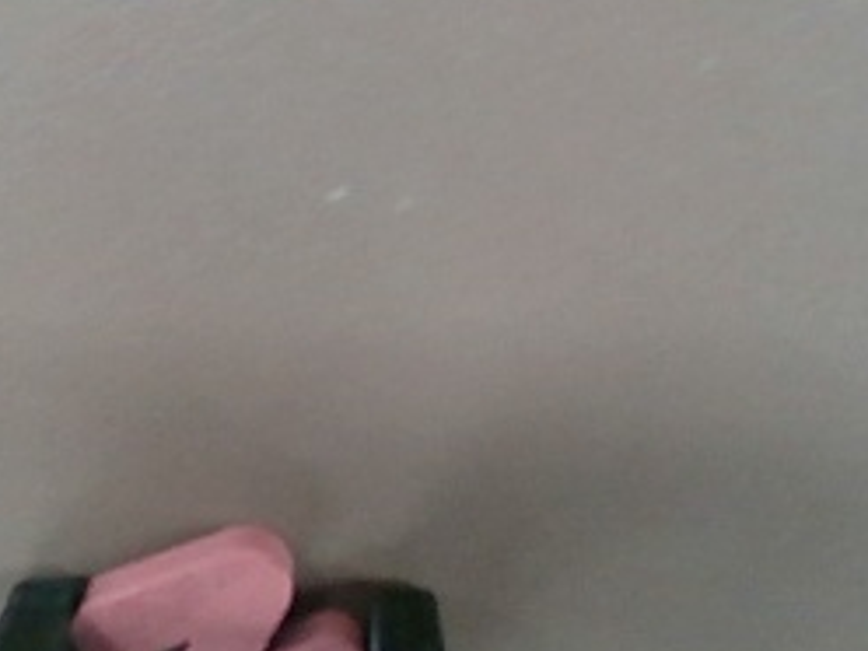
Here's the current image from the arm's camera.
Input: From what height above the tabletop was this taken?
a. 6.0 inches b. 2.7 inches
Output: a
